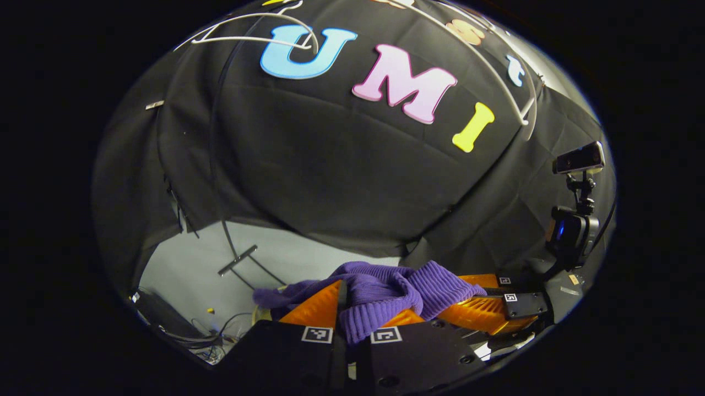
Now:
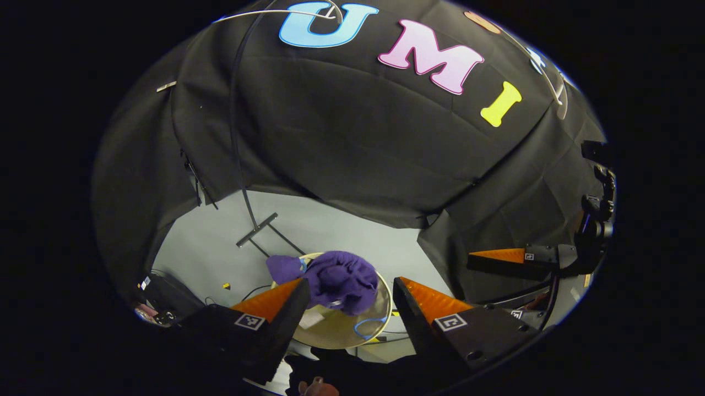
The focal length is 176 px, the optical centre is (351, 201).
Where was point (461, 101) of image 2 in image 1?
[433, 130]
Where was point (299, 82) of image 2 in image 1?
[277, 116]
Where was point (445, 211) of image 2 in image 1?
[423, 238]
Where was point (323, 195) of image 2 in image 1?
[301, 228]
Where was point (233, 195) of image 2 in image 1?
[213, 225]
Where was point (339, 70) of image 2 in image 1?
[315, 104]
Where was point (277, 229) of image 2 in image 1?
[258, 260]
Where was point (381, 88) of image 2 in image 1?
[355, 122]
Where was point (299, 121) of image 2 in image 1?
[276, 156]
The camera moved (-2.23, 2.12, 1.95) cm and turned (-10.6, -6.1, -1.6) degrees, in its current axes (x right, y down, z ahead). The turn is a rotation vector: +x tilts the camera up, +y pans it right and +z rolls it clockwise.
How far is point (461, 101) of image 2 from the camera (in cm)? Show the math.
Same point in image 1: (433, 130)
Lens distortion: too large to triangulate
Depth by eye ~ 44.7 cm
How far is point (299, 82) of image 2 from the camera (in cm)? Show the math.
Same point in image 1: (277, 116)
Lens distortion: too large to triangulate
Depth by eye ~ 45.8 cm
